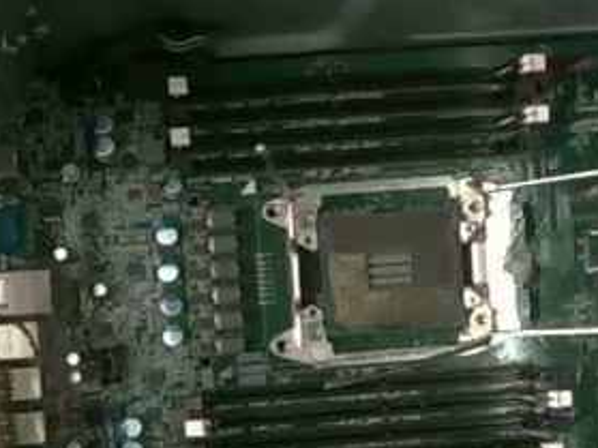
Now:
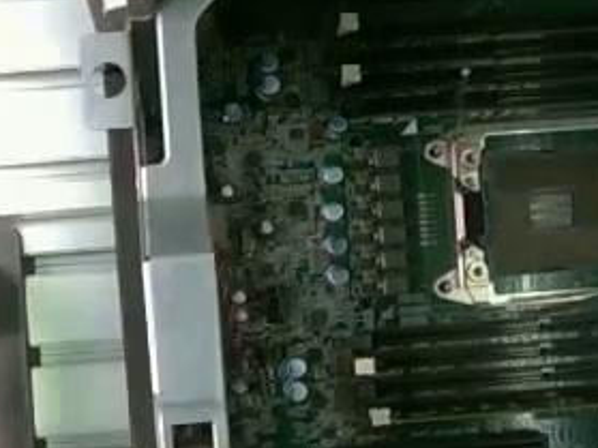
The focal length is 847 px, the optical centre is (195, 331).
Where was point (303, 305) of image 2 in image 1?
[142, 364]
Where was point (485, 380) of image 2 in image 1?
[323, 439]
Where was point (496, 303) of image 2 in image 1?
[334, 362]
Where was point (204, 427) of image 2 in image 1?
out of view
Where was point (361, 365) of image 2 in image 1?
[191, 427]
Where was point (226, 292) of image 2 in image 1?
[63, 352]
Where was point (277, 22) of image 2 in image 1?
[115, 83]
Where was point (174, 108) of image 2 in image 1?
out of view
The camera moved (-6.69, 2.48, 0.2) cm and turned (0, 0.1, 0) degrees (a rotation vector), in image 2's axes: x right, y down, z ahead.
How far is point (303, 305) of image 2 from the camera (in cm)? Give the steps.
In image 1: (142, 364)
Lens distortion: small
Without the rotation = (142, 364) rotated by (0, -0.1, 0) degrees = (141, 364)
Parallax in x = 141 − 303 = -162 px
Pixels from centre = 141 − 195 = -54 px
Depth = (focal length × move right − pixels from centre × move ahead) / parallax = (847 × (-6.69) − (-54) × 0.2) / (-162) = (-5666.43 − (-10.8)) / (-162) = -5655.63 / (-162) = 34.9 cm
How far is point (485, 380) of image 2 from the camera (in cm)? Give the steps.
In image 1: (323, 439)
Lens distortion: small
Without the rotation = (323, 439) rotated by (0, -0.1, 0) degrees = (321, 439)
Parallax in x = 321 − 485 = -164 px
Pixels from centre = 321 − 195 = 126 px
Depth = (focal length × move right − pixels from centre × move ahead) / parallax = (847 × (-6.69) − 126 × 0.2) / (-164) = (-5666.43 − 25.2) / (-164) = -5691.63 / (-164) = 34.7 cm
